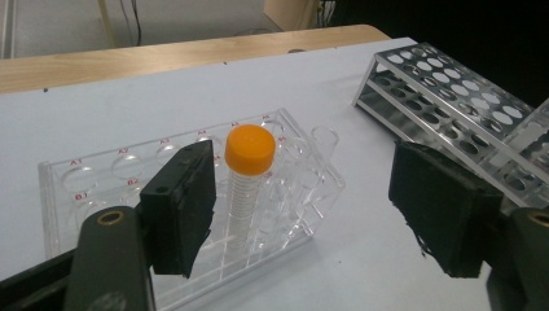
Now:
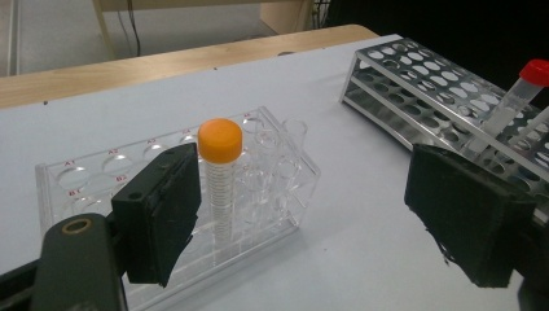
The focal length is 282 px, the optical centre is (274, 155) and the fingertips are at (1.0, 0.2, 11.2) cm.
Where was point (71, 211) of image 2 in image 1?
[77, 217]
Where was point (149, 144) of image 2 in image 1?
[162, 144]
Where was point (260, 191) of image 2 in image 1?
[279, 200]
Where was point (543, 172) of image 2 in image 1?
out of view
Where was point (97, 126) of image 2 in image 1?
[101, 118]
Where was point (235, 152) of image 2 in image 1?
[266, 163]
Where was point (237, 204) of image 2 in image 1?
[257, 215]
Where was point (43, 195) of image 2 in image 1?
[46, 197]
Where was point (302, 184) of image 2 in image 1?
[324, 196]
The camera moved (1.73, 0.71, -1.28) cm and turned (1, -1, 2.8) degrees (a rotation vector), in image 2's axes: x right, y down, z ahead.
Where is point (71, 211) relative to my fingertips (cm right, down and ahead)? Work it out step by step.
In image 1: (77, 217)
Lens distortion: small
With the camera's turn undone = (77, 217) rotated by (-1, 1, -2.8) degrees = (87, 231)
Disparity in y = 231 - 211 = 20 px
Pixels from centre = 231 - 155 = 76 px
Depth = (focal length * move down - pixels from centre * move ahead) / disparity = (282 * 0.71 - 76 * (-1.28)) / 20 = (200.22 - (-97.28)) / 20 = 297.5 / 20 = 14.9 cm
Right of the camera ≈ -10.9 cm
Down from the camera ≈ 3.0 cm
From the fingertips = (right, down, depth) - fingertips = (-10.9, 3.0, 14.9) - (1.0, 0.2, 11.2) = (-11.9, 2.8, 3.7) cm
Between the fingers? no
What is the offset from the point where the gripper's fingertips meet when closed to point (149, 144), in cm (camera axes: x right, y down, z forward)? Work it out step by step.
In image 1: (162, 144)
Lens distortion: small
With the camera's turn undone = (162, 144) rotated by (-1, 1, -2.8) degrees = (167, 154)
Disparity in x = 167 - 149 = 18 px
Pixels from centre = 167 - 274 = -107 px
Depth = (focal length * move right - pixels from centre * move ahead) / disparity = (282 * 1.73 - (-107) * (-1.28)) / 18 = (487.86 - 136.96) / 18 = 350.9 / 18 = 19.5 cm
Right of the camera = (x - centre x) * depth / focal length = (149 - 274) * 19.5 / 282 = -8.6 cm
Down from the camera = (y - centre y) * depth / focal length = (144 - 155) * 19.5 / 282 = -0.8 cm
From the fingertips = (right, down, depth) - fingertips = (-8.6, -0.8, 19.5) - (1.0, 0.2, 11.2) = (-9.6, -1.0, 8.3) cm
Between the fingers? no
